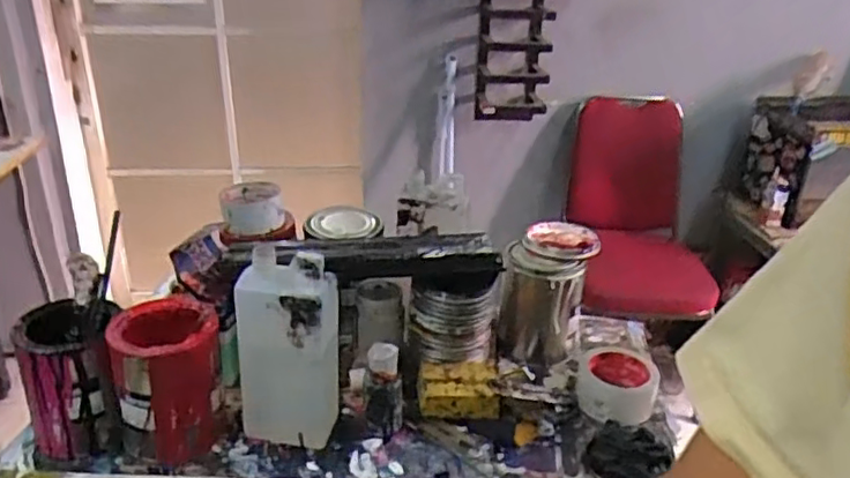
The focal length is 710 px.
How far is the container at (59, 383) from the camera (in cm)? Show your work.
Edges: (65, 298), (67, 467)
Actual size ≈ 18.5 cm
Size in the image = √((67 - 65)² + (467 - 298)²) = 169 px
Distance = focal length × actual size / size in the image = 710 × 18.5 / 169 = 77.7 cm
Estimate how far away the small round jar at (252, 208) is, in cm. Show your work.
Edges: (220, 210), (284, 210)
Actual size ≈ 8.5 cm
Size in the image = 284 - 220 = 64 px
Distance = focal length × actual size / size in the image = 710 × 8.5 / 64 = 94.3 cm
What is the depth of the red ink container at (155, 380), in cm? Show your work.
Edges: (167, 296), (167, 467)
Actual size ≈ 18.5 cm
Size in the image = 467 - 296 = 171 px
Distance = focal length × actual size / size in the image = 710 × 18.5 / 171 = 76.8 cm
